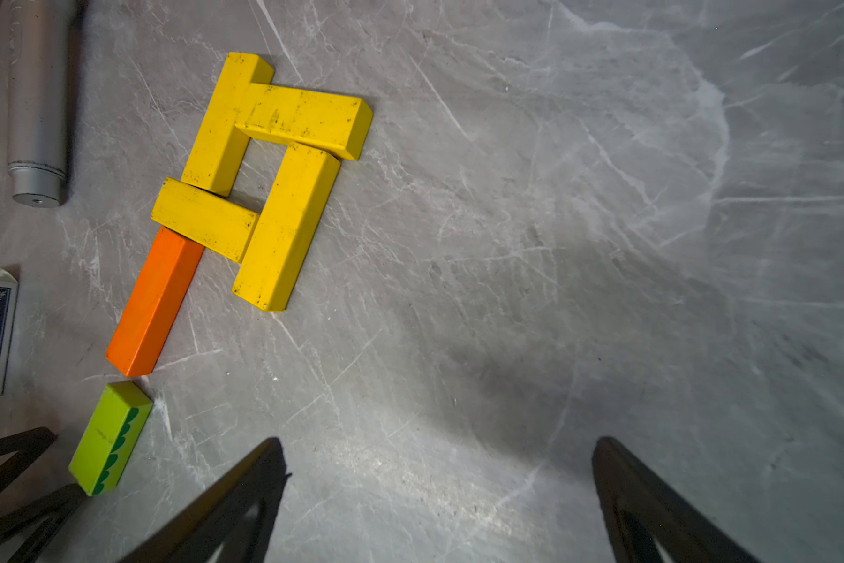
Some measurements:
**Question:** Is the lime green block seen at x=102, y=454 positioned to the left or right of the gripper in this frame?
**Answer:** left

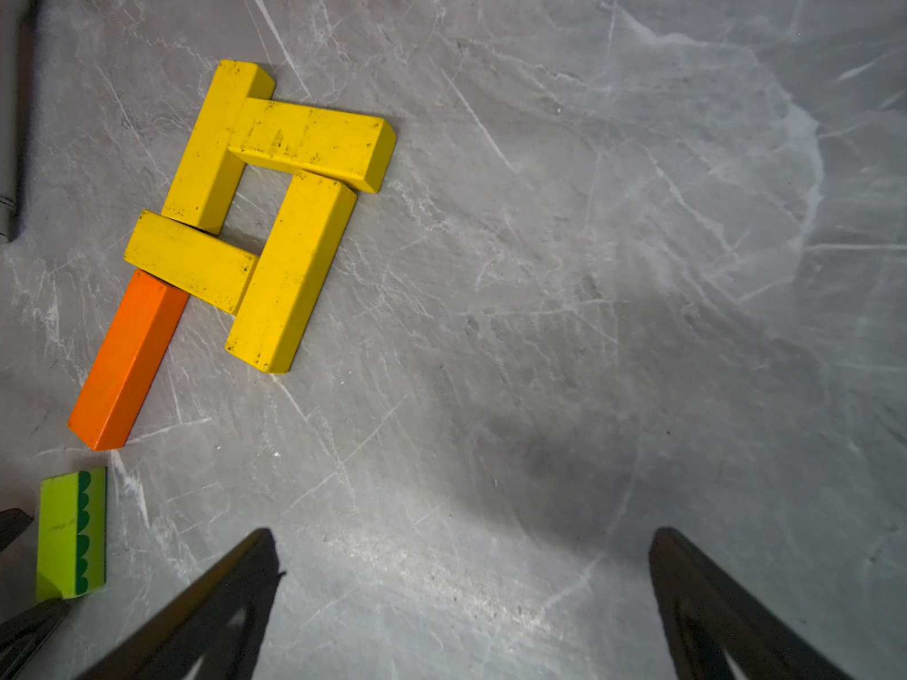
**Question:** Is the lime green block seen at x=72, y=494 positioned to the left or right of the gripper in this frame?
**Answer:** left

